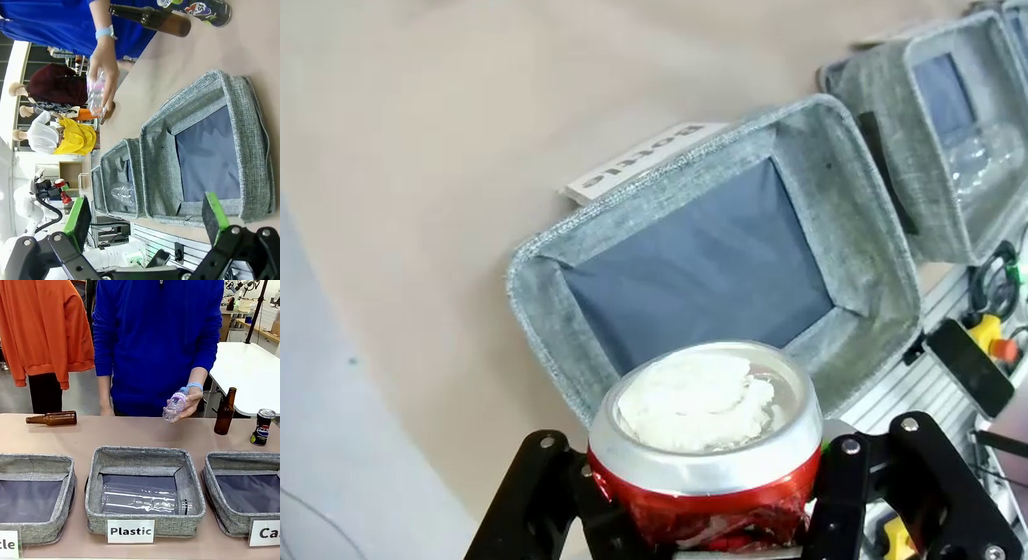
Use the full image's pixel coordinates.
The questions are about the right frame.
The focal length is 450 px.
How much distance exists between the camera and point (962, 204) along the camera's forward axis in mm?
391

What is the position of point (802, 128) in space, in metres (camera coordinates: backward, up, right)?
(-0.352, 0.127, 0.124)

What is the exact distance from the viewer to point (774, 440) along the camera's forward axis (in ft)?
0.285

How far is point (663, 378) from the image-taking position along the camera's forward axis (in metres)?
0.109

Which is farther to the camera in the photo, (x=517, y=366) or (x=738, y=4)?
(x=738, y=4)

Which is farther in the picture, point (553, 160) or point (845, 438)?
point (553, 160)

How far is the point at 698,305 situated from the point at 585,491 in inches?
10.88

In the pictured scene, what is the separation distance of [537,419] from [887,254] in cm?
32.4

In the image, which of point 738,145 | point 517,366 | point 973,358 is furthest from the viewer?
point 973,358

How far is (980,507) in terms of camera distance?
69 millimetres

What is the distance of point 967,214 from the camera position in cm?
39.4

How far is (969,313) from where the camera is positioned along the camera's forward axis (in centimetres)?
65.5

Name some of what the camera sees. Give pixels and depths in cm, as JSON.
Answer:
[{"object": "red can", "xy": [705, 465], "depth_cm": 8.4}]

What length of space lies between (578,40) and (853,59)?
0.251 metres

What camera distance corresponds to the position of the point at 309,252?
0.913 feet

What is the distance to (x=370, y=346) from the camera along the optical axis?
297 mm

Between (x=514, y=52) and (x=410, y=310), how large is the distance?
8.50 inches

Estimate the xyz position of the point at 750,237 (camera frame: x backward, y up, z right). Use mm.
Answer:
(-378, 36, 82)
